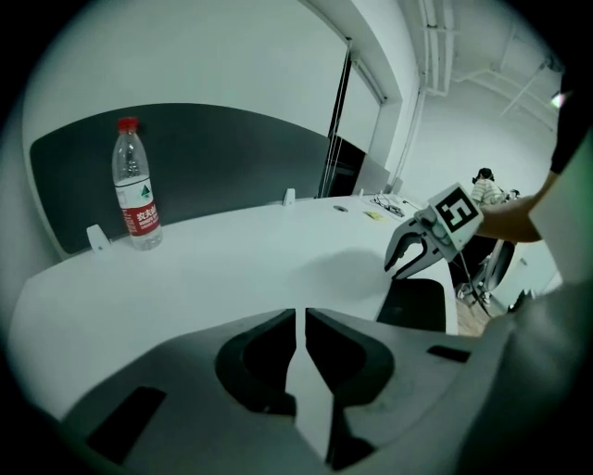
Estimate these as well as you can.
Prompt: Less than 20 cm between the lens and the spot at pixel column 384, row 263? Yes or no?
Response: No.

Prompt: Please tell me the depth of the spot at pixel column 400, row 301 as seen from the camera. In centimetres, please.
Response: Estimated at 20.9 cm.

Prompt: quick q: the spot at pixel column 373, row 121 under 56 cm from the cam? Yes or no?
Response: No.

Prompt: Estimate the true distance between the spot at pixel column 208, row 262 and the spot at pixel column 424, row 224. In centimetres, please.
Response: Roughly 39.0 cm.

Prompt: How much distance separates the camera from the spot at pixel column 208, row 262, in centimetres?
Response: Somewhere near 21.4 cm.

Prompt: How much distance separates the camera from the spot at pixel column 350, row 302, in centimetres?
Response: That's 20.5 cm.

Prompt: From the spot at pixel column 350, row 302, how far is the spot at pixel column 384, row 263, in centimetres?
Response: roughly 11.4 cm

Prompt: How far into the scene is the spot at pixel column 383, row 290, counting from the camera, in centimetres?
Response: It's roughly 23.5 cm from the lens.

